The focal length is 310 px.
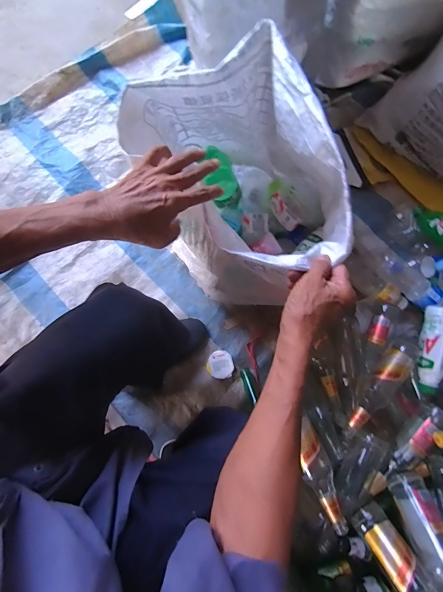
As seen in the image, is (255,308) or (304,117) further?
(255,308)

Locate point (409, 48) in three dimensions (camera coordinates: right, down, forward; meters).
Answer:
(0.481, -0.629, 0.801)

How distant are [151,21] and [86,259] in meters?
0.81

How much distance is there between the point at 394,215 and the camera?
0.85m

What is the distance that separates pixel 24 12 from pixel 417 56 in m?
1.25

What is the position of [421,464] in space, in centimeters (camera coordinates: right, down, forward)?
(44.9, 37.8, 70.5)

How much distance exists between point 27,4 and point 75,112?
49.1 cm

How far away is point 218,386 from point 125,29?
1.13 metres

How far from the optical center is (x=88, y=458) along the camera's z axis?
42.4 cm

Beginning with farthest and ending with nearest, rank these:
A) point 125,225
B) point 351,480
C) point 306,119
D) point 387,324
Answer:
point 387,324, point 351,480, point 306,119, point 125,225

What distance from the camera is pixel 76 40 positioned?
1.04m

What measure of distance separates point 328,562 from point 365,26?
1228 millimetres

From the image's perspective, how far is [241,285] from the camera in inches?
25.95

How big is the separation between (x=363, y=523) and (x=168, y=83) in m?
0.86

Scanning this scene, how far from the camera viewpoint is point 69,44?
1.03m

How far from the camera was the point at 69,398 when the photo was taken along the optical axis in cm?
40.1

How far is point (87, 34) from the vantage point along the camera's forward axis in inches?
40.82

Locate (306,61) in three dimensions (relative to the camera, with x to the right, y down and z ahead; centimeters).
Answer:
(21.9, -60.2, 80.8)

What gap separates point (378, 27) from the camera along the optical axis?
727 mm

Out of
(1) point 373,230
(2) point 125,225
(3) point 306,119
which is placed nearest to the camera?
(2) point 125,225

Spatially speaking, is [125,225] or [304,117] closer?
[125,225]

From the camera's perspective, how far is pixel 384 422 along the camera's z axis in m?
0.77
